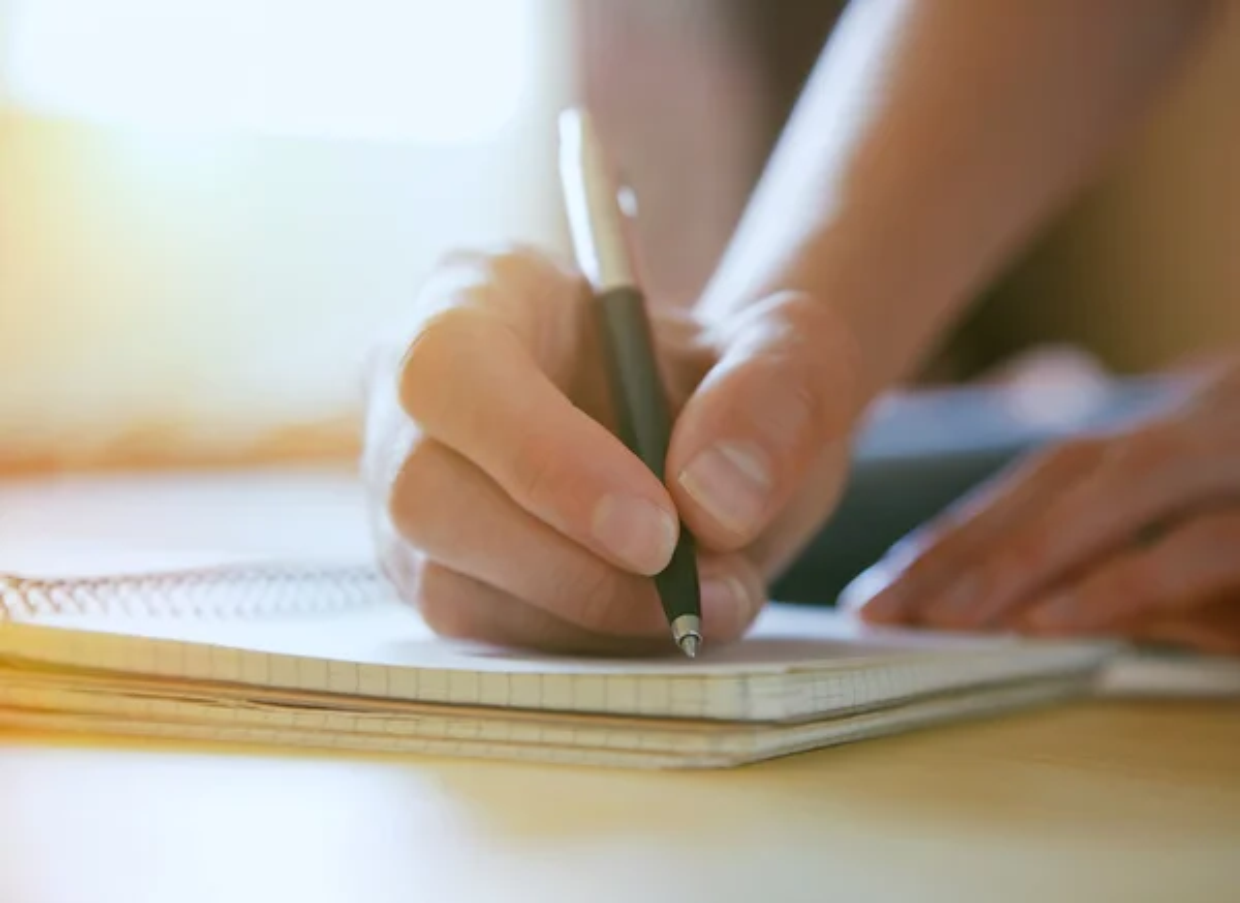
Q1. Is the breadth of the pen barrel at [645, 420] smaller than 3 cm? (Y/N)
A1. Y

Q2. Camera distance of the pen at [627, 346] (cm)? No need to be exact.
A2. 50 cm

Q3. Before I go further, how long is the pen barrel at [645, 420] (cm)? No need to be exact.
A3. 8 cm

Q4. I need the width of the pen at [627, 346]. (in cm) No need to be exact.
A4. 1 cm

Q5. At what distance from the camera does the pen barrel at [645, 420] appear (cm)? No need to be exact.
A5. 48 cm

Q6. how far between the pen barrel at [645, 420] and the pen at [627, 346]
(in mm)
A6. 23 mm

